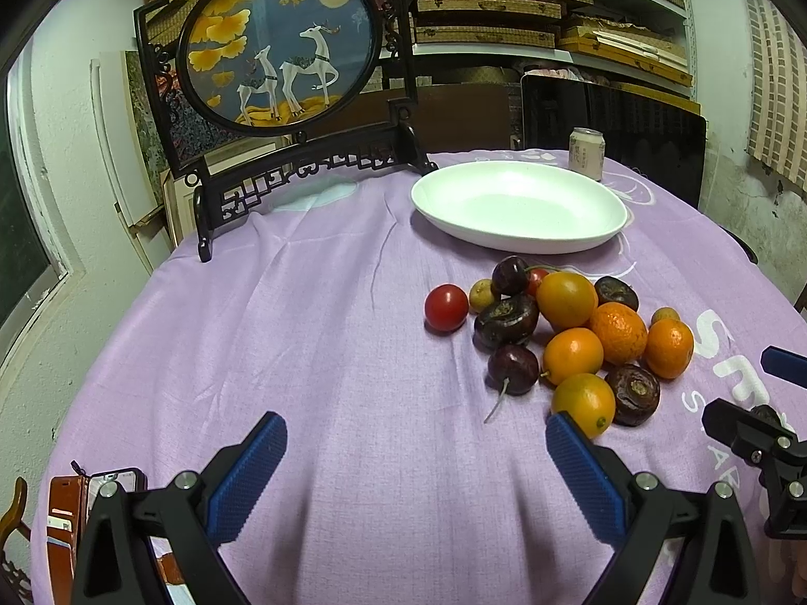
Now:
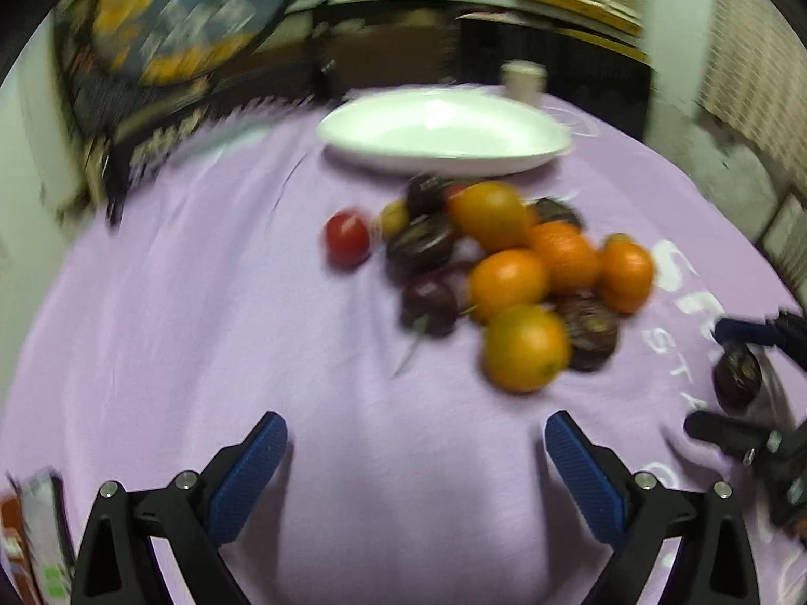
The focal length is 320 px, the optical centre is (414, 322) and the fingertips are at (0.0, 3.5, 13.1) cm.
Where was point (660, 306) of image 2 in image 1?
[698, 371]
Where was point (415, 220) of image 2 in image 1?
[501, 300]
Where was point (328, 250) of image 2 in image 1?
[429, 318]
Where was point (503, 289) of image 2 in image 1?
[569, 361]
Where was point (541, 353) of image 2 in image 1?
[596, 411]
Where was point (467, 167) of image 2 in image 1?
[543, 247]
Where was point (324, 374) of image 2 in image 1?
[427, 418]
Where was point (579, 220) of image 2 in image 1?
[634, 296]
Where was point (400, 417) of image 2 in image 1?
[486, 455]
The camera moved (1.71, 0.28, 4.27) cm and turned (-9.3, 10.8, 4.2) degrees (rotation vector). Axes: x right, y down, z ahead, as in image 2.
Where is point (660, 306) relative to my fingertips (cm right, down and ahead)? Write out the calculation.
Same point in image 1: (698, 371)
Lens distortion: too large to triangulate
Estimated depth ≈ 16.9 cm
Right of the camera ≈ 16.7 cm
Down from the camera ≈ -1.1 cm
Offset = (right, down, depth) - fingertips = (16.7, -1.1, 16.9) - (0.0, 3.5, 13.1) = (16.7, -4.6, 3.8) cm
Between the fingers? no
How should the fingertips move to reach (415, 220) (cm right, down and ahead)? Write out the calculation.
Same point in image 1: (501, 300)
Lens distortion: too large to triangulate
Estimated depth ≈ 17.6 cm
Right of the camera ≈ 0.1 cm
Down from the camera ≈ -5.8 cm
Offset = (right, down, depth) - fingertips = (0.1, -5.8, 17.6) - (0.0, 3.5, 13.1) = (0.1, -9.3, 4.5) cm
Between the fingers? no
